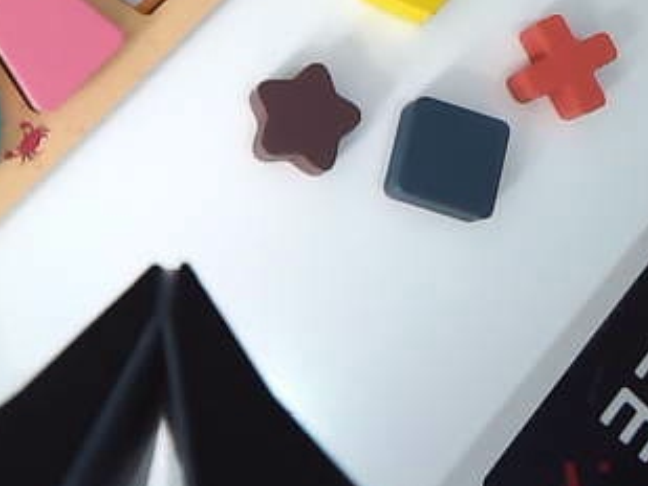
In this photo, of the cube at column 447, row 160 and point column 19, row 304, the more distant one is the cube at column 447, row 160.
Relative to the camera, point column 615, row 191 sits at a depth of 30.3 cm.
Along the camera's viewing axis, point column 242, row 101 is 24.6 cm out.
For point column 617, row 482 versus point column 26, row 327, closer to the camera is point column 26, row 327.
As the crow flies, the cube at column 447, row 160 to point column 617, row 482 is 11.9 cm.
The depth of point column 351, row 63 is 25.9 cm.
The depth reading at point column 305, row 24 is 25.3 cm.
